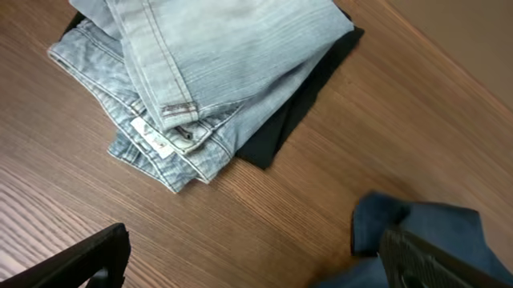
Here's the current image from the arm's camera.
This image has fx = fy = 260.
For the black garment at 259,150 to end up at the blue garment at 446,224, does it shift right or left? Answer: Right.
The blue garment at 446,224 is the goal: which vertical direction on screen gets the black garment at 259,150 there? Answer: Down.
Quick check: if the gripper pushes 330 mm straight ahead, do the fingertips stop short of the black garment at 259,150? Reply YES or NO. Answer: NO.
